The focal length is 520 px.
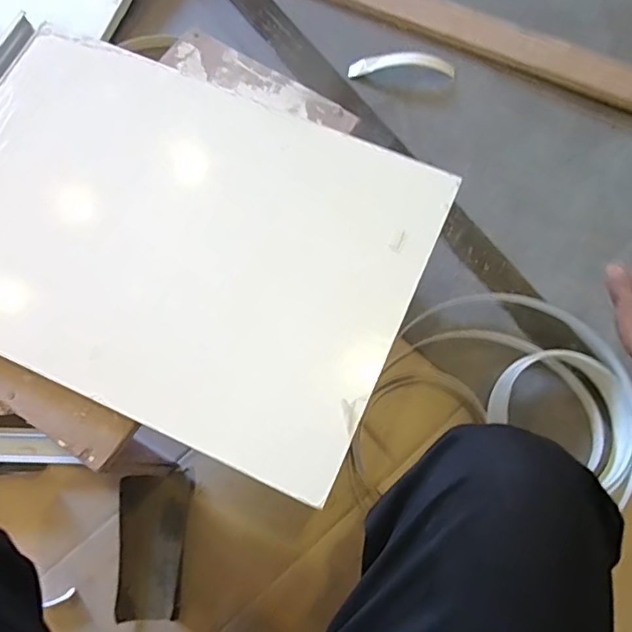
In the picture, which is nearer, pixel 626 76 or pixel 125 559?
pixel 125 559

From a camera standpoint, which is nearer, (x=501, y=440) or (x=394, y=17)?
(x=501, y=440)

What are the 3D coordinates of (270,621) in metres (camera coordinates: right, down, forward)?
(-0.057, 0.381, 0.650)

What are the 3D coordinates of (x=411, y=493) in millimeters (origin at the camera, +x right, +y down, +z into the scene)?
(75, 139, 409)

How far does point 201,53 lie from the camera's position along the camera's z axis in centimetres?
60.4

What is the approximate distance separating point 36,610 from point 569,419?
64.3 centimetres

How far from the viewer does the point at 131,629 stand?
648mm

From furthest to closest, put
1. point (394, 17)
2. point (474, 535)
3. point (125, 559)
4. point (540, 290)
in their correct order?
1. point (394, 17)
2. point (540, 290)
3. point (125, 559)
4. point (474, 535)

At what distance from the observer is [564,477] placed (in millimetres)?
379

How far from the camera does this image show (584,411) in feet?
2.292

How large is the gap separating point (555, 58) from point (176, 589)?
0.977m

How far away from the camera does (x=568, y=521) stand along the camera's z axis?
371mm

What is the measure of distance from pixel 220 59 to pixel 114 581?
0.657m

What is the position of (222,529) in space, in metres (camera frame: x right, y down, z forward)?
(-0.122, 0.280, 0.685)

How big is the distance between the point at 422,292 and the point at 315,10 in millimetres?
550

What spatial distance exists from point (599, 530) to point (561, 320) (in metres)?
0.419

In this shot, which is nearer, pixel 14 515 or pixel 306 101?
pixel 306 101

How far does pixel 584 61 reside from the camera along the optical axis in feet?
2.778

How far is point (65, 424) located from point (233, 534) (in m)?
0.297

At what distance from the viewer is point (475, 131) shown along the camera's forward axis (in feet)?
2.765

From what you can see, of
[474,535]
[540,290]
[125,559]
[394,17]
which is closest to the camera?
[474,535]

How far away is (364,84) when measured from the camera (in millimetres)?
868

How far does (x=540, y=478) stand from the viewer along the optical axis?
1.231ft
